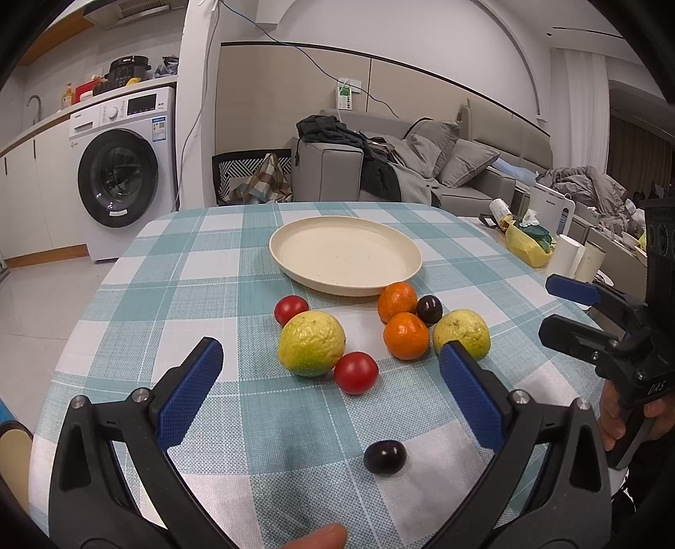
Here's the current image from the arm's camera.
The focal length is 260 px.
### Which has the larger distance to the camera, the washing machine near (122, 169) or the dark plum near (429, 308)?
the washing machine

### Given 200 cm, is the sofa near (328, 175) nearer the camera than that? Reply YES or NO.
YES

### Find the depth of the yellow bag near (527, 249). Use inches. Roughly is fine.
about 22 in

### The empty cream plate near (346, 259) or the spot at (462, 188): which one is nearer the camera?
the empty cream plate near (346, 259)

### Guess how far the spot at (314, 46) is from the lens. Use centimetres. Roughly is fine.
about 125 cm

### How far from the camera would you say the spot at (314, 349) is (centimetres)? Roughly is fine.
about 16 cm

